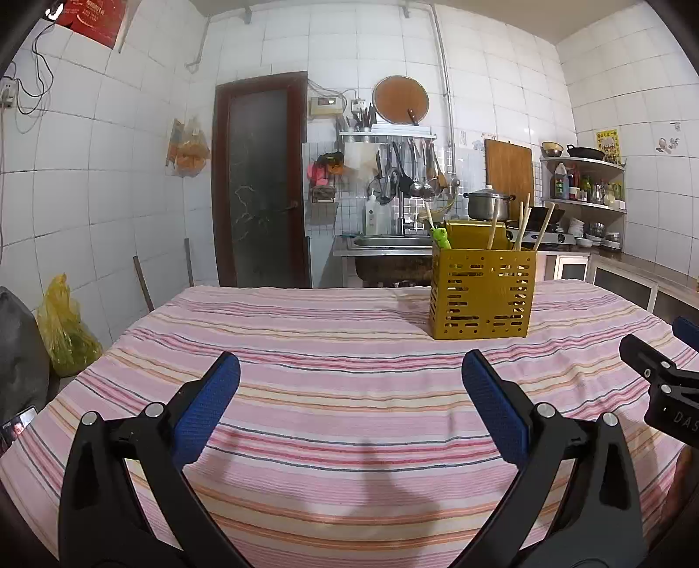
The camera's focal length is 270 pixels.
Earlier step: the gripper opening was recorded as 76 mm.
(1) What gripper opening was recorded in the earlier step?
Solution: The recorded gripper opening was 76 mm.
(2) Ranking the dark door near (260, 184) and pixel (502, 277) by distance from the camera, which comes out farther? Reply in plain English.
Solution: The dark door near (260, 184) is further away.
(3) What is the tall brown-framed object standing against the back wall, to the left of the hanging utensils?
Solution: A door
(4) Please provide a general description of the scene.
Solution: The image shows a kitchen with white tiled walls, viewed across a table covered with a pink striped cloth. A yellow perforated holder containing utensils stands on the table, and two black gripper fingers with blue pads extend into the foreground. In the background are a dark door, a sink, hanging utensils, a metal pot, and shelves of kitchenware.
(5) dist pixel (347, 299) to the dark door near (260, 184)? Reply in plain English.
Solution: Around 54 inches, point to point.
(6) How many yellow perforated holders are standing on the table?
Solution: One
